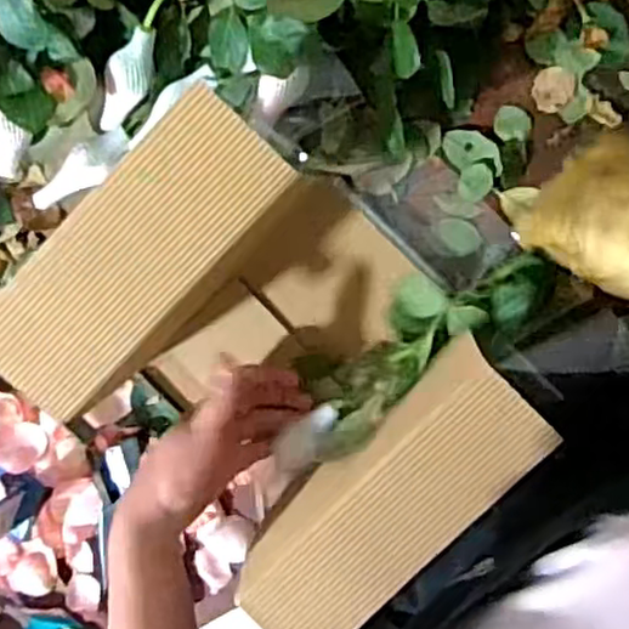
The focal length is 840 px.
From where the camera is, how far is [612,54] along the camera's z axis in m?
0.616

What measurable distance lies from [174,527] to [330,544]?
0.400ft

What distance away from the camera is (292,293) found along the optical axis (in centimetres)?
66.1

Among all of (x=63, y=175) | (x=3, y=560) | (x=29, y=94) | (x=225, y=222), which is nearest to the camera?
(x=225, y=222)

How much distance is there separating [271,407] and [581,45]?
1.180 ft

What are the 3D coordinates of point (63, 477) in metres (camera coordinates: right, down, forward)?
(-0.210, 0.136, 0.710)

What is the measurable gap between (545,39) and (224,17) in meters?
0.242

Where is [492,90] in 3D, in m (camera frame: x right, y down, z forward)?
(0.136, -0.172, 0.636)

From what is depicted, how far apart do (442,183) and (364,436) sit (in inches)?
8.34

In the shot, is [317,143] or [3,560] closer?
[317,143]

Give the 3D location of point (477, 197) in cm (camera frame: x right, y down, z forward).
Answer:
(12.7, -9.1, 64.6)

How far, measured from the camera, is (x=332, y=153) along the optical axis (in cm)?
59.1

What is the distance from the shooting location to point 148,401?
28.13 inches

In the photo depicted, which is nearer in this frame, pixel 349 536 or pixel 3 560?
pixel 349 536

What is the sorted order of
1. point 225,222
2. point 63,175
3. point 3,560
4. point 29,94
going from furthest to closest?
point 3,560 > point 63,175 > point 29,94 > point 225,222

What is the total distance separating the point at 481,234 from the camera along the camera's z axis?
0.648m

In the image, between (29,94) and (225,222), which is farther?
(29,94)

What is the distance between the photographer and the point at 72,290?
1.643 ft

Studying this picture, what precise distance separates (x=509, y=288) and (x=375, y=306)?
133mm

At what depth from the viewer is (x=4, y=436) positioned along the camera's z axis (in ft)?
2.304

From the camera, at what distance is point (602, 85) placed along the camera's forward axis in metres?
0.624

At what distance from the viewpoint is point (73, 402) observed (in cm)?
51.9

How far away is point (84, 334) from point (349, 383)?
0.212m
